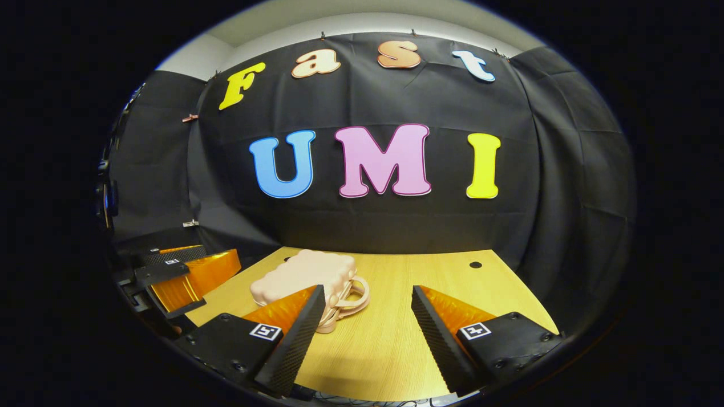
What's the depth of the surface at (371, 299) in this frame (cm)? 50.7 centimetres
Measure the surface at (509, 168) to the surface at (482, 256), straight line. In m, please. 0.464 metres
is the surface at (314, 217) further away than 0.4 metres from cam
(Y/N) Y
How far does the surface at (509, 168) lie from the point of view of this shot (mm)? 583 millimetres
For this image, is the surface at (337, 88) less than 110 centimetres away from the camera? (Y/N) Y
